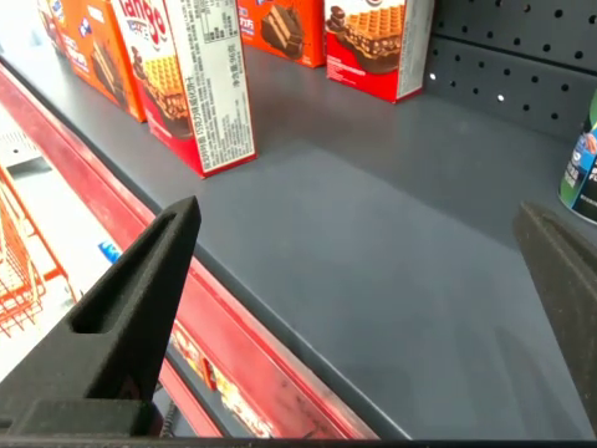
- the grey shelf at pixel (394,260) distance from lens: 24.1 centimeters.
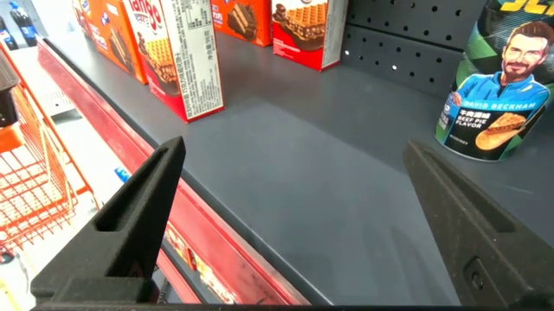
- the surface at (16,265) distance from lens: 93.0 centimeters.
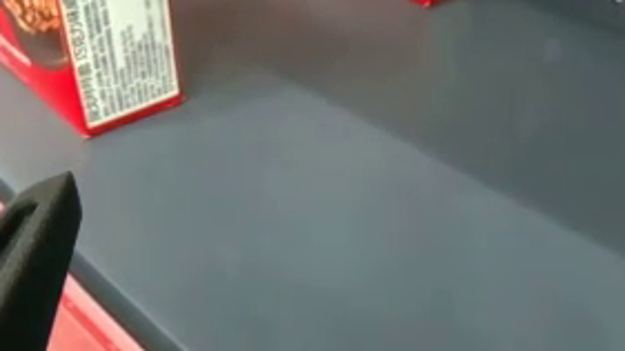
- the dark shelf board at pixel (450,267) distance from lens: 25.0 centimeters.
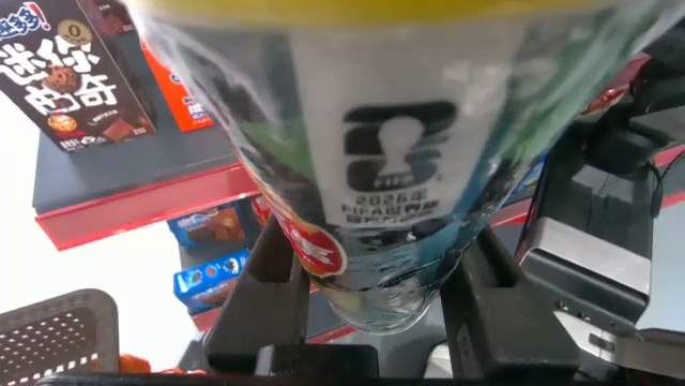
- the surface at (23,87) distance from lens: 28.7 centimeters.
